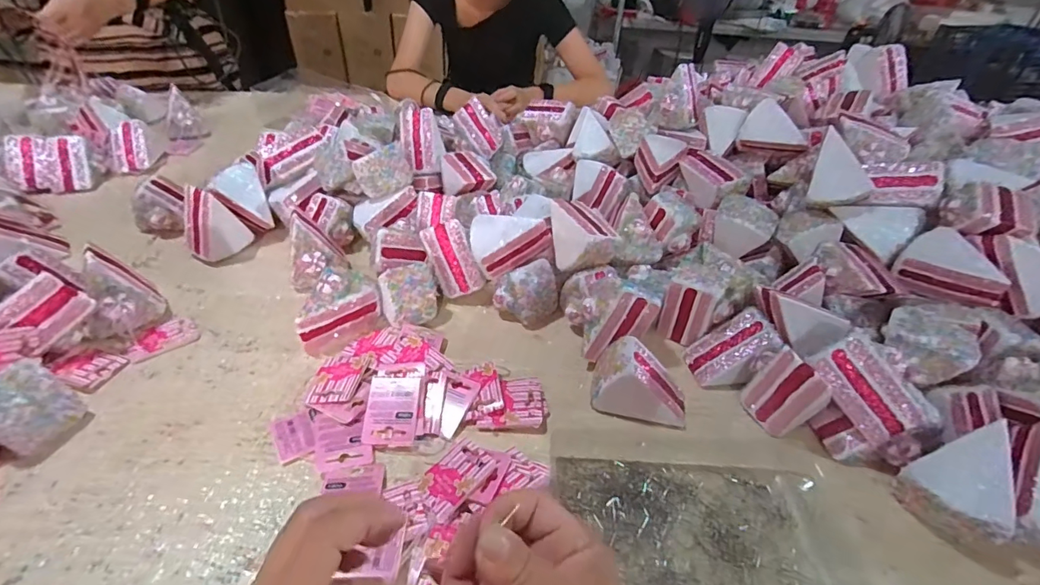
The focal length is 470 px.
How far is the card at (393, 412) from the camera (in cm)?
42.8
